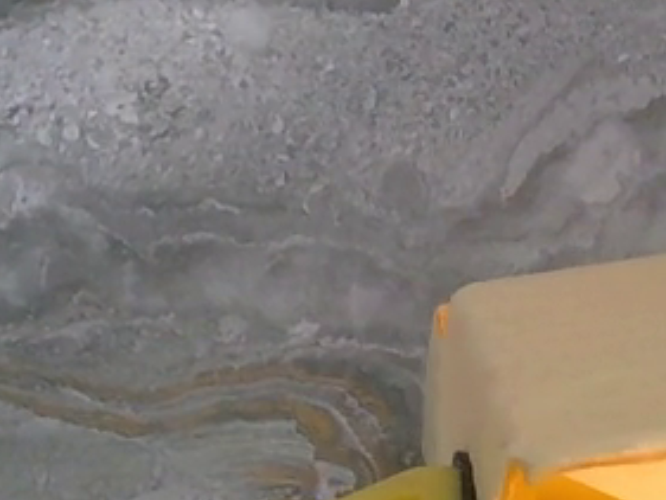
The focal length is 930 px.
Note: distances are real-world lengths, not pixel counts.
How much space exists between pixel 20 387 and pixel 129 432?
24 mm

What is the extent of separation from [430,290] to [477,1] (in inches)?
3.07

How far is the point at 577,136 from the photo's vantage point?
22.4cm

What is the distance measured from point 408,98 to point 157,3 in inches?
2.55

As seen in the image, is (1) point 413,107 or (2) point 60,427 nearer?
(2) point 60,427

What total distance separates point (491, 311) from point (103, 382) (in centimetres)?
11.8

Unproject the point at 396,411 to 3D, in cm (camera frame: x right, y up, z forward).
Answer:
(1.4, -3.4, 20.3)

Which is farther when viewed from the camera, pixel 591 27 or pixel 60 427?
pixel 591 27

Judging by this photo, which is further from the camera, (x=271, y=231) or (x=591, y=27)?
(x=591, y=27)

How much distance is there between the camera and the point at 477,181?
0.22 meters

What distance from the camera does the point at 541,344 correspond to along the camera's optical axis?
0.10 meters

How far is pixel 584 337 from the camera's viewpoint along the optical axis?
96 millimetres

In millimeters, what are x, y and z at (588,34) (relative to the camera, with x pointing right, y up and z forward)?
(67, 56, 233)

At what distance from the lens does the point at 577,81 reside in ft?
0.75

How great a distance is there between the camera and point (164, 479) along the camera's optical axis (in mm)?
196

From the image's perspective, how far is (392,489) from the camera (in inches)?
3.31

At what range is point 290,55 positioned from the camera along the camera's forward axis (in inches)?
8.89

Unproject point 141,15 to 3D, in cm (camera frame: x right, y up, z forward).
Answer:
(-4.5, 5.6, 22.7)

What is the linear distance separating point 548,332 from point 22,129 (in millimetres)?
154

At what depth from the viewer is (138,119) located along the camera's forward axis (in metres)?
0.22

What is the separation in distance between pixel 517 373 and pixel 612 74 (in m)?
0.16
